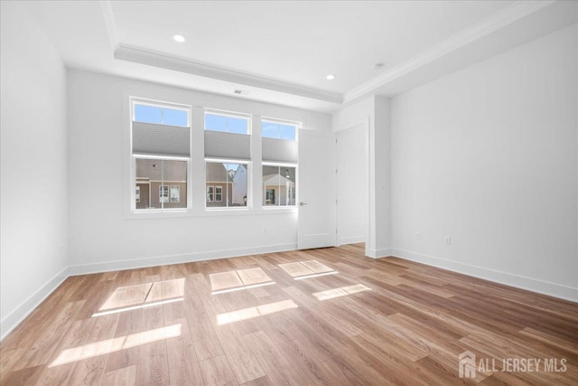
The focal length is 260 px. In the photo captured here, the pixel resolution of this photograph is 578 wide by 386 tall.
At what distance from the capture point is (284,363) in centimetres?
180

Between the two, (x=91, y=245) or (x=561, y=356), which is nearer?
(x=561, y=356)

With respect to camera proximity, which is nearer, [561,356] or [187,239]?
[561,356]

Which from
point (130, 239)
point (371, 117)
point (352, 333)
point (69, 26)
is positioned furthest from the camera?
point (371, 117)

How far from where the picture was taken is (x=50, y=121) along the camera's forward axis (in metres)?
3.13

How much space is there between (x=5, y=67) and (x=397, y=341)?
13.2 feet

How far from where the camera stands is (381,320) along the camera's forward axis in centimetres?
240

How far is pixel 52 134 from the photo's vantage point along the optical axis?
10.5 ft

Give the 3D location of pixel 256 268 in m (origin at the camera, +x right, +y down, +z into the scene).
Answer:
(-0.53, 1.20, 4.12)

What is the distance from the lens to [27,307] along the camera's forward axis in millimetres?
2547

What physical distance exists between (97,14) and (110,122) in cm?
170

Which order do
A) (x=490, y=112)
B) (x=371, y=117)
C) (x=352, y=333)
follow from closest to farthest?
(x=352, y=333), (x=490, y=112), (x=371, y=117)

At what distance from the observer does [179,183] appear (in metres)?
4.55

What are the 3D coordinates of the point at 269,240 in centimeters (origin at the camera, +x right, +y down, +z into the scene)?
(-39, 95, 522)

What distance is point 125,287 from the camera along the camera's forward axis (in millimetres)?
3289

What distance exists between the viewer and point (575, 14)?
259 centimetres

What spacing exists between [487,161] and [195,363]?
4096 millimetres

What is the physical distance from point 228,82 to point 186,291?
3.19 meters

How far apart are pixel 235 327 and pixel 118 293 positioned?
68.8 inches

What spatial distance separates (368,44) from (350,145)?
9.66 feet

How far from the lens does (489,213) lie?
3.48 meters

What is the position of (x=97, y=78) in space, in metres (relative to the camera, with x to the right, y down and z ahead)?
(-2.90, -1.74, 3.91)

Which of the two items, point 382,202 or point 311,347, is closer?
point 311,347
